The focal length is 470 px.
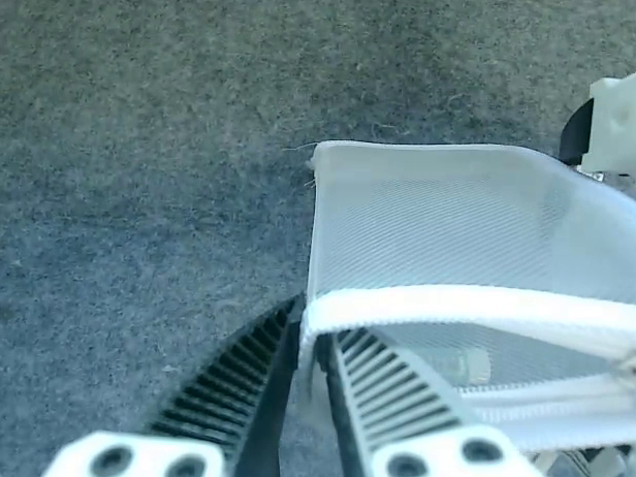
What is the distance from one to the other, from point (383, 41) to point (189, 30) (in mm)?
132

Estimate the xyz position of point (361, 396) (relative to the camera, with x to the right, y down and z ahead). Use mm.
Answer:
(9, 31, 93)

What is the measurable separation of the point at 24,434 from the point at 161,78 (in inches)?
8.83

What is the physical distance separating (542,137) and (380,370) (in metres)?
0.259

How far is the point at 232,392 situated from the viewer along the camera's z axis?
9.2 centimetres

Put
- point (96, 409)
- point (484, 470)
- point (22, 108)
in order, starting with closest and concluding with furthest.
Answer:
point (484, 470) < point (96, 409) < point (22, 108)

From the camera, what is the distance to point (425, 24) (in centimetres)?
32.2

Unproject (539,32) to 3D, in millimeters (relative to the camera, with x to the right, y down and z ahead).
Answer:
(153, -142, 322)

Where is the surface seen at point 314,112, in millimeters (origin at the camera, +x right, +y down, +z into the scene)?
(-2, -82, 303)

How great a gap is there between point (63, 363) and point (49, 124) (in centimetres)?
15.0

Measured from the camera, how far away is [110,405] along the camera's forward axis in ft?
0.846

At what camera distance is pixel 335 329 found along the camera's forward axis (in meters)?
0.114

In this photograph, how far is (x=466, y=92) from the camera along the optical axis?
309 millimetres

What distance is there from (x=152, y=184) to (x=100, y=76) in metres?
0.085

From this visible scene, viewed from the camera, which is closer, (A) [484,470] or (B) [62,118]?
(A) [484,470]

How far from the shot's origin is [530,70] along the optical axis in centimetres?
31.4

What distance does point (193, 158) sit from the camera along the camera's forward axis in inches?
11.58

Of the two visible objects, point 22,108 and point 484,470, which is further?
point 22,108

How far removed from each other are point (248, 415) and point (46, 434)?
0.740 ft

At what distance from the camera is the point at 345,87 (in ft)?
1.012

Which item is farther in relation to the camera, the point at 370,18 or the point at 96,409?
the point at 370,18

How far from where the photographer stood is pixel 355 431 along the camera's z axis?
8.4 cm

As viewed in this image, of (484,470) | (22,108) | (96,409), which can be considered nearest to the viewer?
(484,470)
